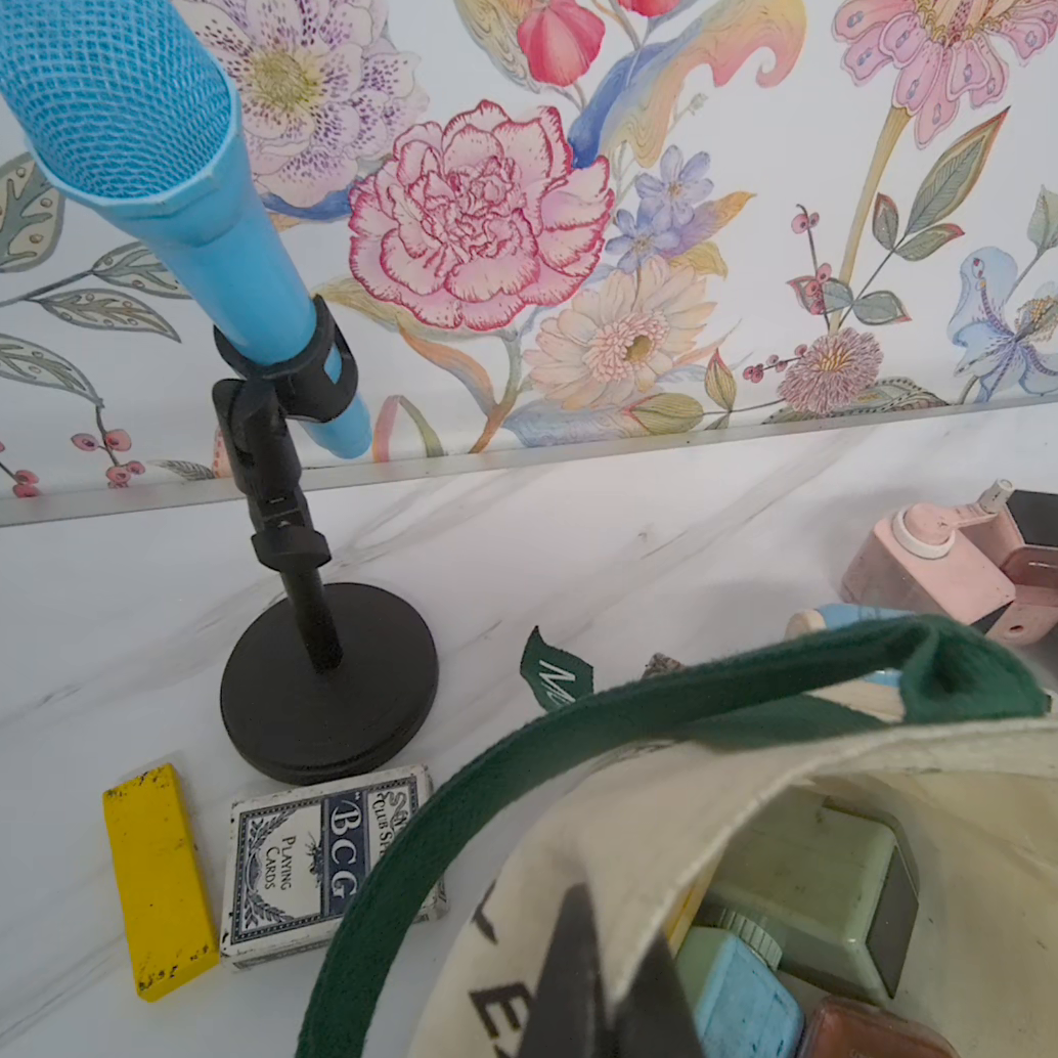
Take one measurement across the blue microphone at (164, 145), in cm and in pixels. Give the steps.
Actual size ≈ 4.4 cm
Edge pixels: (85, 205), (235, 93)
Size in the image = √((235 − 85)² + (205 − 93)²) = 187 px
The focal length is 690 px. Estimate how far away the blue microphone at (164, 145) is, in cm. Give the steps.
Depth = focal length × actual size ÷ size in the image = 690 × 4.4 ÷ 187 = 16.2 cm
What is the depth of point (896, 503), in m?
0.519
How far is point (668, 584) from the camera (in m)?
0.448
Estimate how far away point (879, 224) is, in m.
0.477
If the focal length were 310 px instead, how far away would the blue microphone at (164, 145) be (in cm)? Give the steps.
Depth = focal length × actual size ÷ size in the image = 310 × 4.4 ÷ 187 = 7.3 cm
